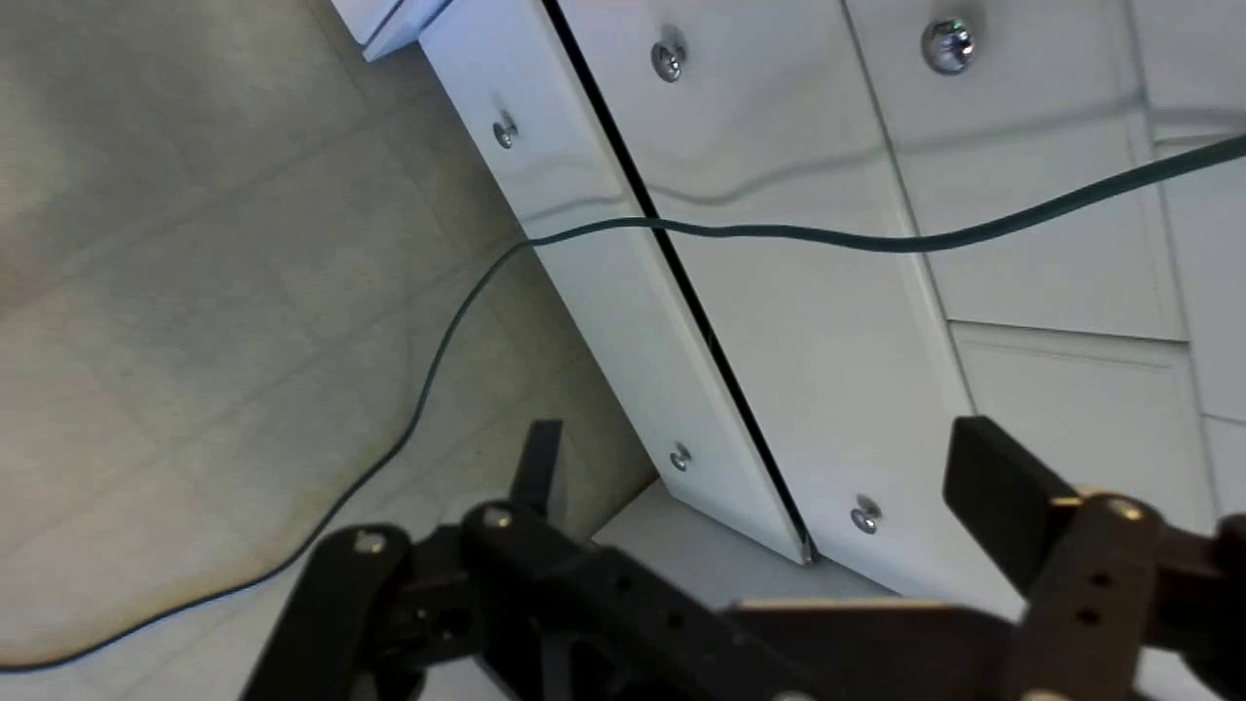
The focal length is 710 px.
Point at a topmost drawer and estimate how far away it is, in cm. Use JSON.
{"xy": [1023, 128], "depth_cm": 38.2}
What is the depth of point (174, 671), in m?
0.94
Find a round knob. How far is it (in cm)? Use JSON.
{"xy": [949, 32], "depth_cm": 37.7}
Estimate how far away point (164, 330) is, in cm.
88.5
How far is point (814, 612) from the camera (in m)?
0.10
